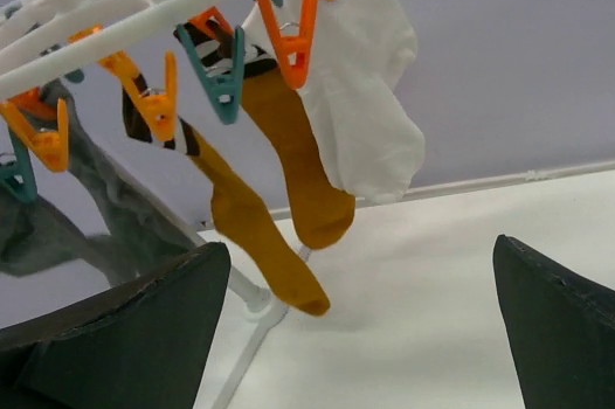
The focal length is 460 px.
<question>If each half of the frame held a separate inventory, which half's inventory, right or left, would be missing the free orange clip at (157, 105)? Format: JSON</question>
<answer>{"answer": "right"}</answer>
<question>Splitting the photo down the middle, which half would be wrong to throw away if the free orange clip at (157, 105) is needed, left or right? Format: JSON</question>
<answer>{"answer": "left"}</answer>
